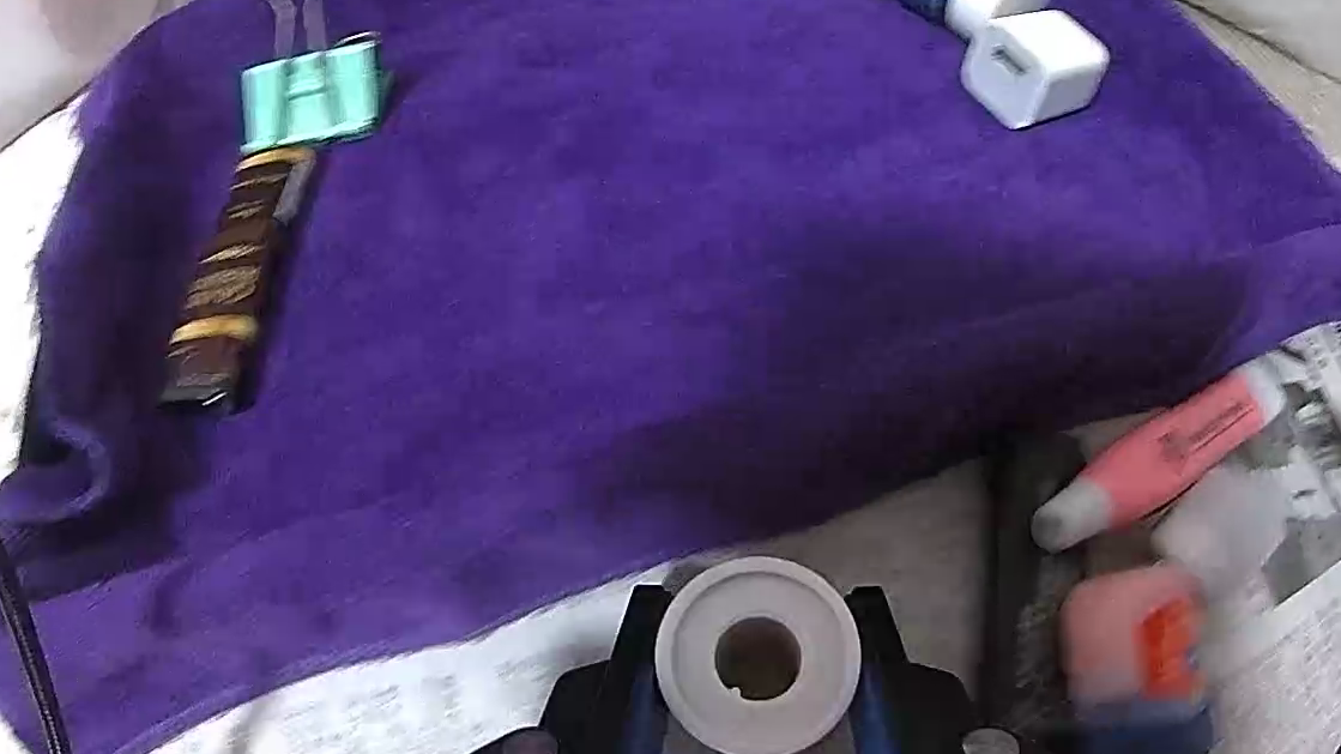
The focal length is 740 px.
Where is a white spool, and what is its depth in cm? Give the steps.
Pixel: (756, 651)
Opposite edges: (664, 616), (851, 699)
Size in pixels = √((851 - 664)² + (699 - 616)²) = 205 px
Actual size ≈ 2.8 cm
Distance = focal length · actual size / size in pixels = 740 · 2.8 / 205 = 10.1 cm
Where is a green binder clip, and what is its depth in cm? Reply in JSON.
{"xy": [324, 95], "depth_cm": 16.4}
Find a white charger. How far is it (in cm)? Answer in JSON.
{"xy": [1030, 67], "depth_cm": 17.4}
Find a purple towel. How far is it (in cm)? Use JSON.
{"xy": [683, 251], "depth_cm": 16.0}
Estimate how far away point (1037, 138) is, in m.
0.189
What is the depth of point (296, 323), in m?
0.145
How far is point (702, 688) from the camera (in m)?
0.095
